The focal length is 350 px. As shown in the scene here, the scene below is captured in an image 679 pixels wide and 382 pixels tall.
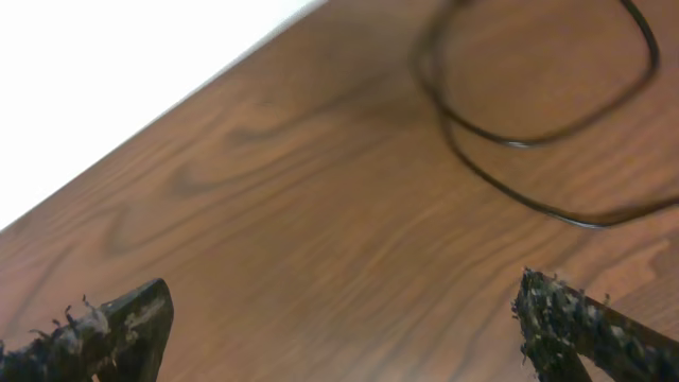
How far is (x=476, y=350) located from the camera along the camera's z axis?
0.253m

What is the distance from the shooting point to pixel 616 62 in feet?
0.888

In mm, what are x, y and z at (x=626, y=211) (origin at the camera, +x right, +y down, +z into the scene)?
(212, 16, 249)

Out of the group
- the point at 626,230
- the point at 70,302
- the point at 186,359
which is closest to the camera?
the point at 626,230

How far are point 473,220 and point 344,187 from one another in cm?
10.9

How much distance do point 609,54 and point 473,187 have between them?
5.97 inches

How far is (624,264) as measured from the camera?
0.243m

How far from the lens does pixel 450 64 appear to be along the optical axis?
0.987 ft

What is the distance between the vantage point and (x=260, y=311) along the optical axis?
0.969 feet

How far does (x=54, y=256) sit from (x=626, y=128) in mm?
536

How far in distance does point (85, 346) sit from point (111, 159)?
0.359 metres

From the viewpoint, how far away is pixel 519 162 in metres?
0.272

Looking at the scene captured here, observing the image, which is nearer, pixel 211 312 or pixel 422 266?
pixel 422 266

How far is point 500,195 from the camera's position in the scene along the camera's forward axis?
0.271m

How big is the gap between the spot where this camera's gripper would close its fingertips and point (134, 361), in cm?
5.0

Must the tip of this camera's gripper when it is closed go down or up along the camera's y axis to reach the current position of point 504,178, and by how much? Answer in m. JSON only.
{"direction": "up", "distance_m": 0.043}

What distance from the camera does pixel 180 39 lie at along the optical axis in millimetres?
297

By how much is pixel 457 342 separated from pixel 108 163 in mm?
376

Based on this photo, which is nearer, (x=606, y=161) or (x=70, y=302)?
(x=606, y=161)

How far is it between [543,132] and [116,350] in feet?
0.992

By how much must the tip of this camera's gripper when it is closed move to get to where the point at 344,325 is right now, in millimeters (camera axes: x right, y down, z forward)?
(7, 75, 183)

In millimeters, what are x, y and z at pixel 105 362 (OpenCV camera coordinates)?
(-47, 35, 69)

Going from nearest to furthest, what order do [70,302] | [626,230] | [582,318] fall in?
[582,318], [626,230], [70,302]

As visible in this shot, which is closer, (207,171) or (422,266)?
(422,266)

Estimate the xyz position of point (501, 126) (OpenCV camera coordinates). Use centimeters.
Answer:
(13.5, -5.1, 28.1)

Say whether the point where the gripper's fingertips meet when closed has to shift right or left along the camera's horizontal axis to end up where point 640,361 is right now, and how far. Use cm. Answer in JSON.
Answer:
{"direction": "right", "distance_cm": 5.2}

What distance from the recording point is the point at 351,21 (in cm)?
33.1
